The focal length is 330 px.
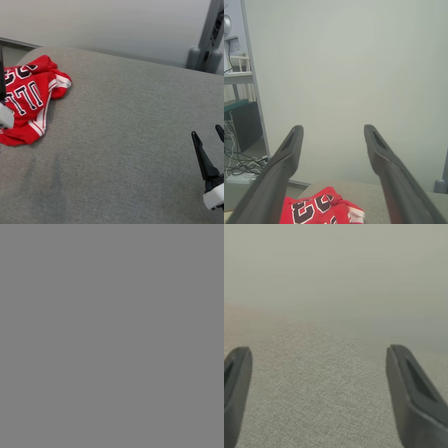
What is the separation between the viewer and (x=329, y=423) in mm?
292

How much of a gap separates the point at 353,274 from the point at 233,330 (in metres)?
0.357

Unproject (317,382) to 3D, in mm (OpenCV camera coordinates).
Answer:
(-21, 48, 348)

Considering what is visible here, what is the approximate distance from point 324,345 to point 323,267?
1.307 ft

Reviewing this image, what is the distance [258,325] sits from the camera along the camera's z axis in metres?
0.493

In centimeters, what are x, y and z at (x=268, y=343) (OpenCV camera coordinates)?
(-9.0, 1.0, 43.3)

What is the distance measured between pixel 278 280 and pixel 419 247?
41.2cm

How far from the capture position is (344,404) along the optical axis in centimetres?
31.4

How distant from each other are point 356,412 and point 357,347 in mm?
135

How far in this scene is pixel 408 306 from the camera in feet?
2.311

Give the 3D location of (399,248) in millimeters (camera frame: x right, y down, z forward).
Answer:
(123, -172, 661)

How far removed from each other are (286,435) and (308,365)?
114 mm

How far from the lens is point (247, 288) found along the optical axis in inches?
39.28

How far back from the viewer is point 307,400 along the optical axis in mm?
320

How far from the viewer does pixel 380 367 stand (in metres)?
0.382

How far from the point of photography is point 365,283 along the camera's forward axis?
2.433 feet

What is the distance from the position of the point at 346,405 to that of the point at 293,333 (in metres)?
0.181

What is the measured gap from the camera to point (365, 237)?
69.2 cm
